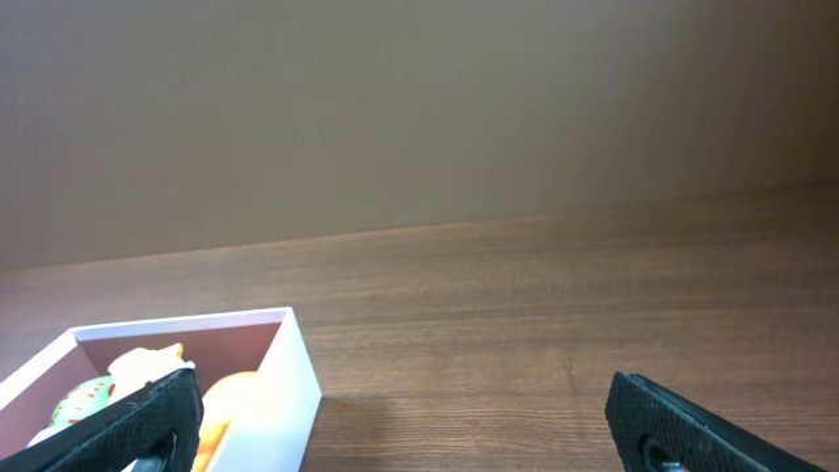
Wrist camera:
Determine the vertical component, in the gripper camera image, of the green ball @ (85, 399)'s offset from the gripper's pointing line. [m]
The up/down offset of the green ball @ (85, 399) from the tool axis, in the gripper's own frame, is 0.161 meters down.

How far is the green ball @ (85, 399) from me, looking through this camera? [m]
From the lens, the green ball @ (85, 399) is about 0.301 meters away.

Please say distance from gripper finger tip until the toy @ (140, 366). [m]
Measured at the fingertips, my distance to the toy @ (140, 366) is 0.271 meters.

Is the green ball @ (85, 399) on the left or right of the gripper as seen in the photo?
In the photo, the green ball @ (85, 399) is found to the left of the gripper.

